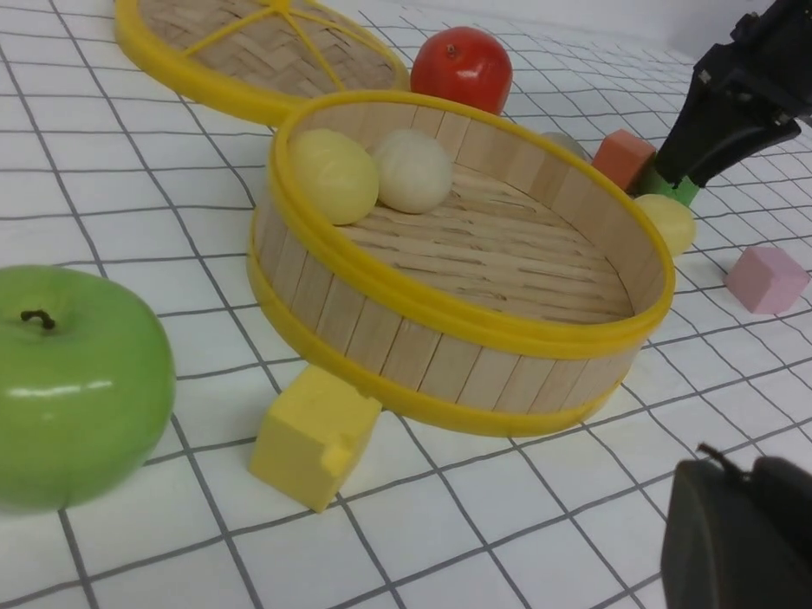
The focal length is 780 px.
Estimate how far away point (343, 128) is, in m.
0.446
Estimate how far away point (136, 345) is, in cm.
24.8
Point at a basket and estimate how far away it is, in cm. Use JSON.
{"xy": [427, 304], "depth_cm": 31.6}
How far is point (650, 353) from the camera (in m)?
0.460
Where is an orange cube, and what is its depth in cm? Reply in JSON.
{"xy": [624, 156], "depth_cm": 61.7}
